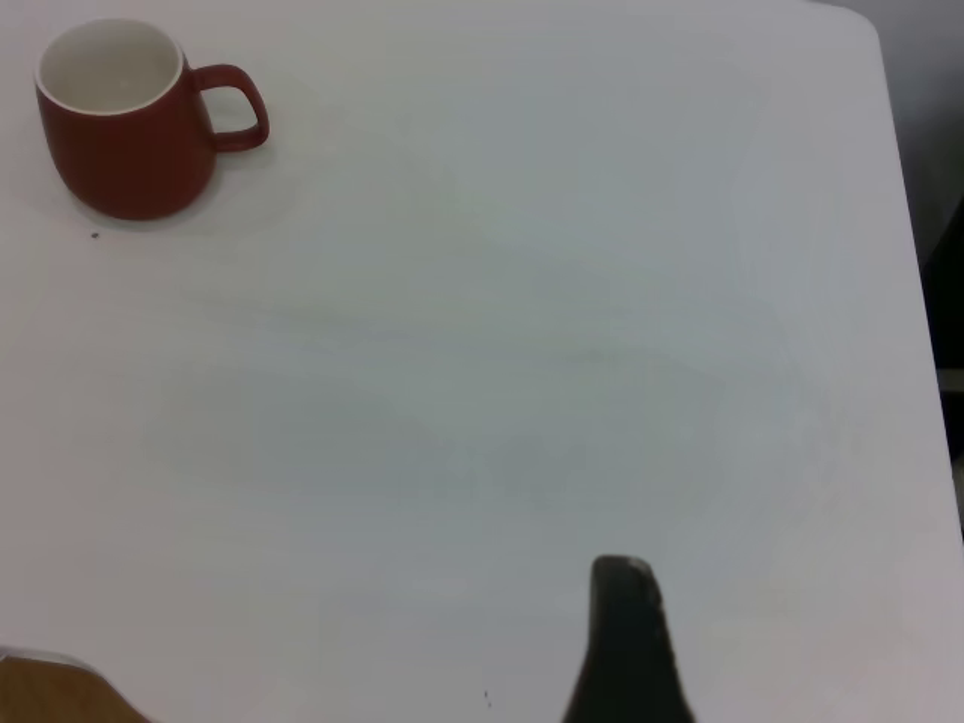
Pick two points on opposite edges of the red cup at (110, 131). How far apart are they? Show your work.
Physical size ≈ 10.1 cm
Opposite edges: (60, 174), (189, 65)
Size in pixels = √((189 - 60)² + (174 - 65)²) = 169 px
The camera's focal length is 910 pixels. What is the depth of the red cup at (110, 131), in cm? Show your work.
Distance from the camera = focal length × physical size / size in pixels = 910 × 10.1 / 169 = 54.4 cm
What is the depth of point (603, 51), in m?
0.677
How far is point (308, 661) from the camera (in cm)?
44.5
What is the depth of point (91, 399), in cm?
50.6
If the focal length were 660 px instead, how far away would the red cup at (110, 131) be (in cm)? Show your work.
Distance from the camera = focal length × physical size / size in pixels = 660 × 10.1 / 169 = 39.4 cm
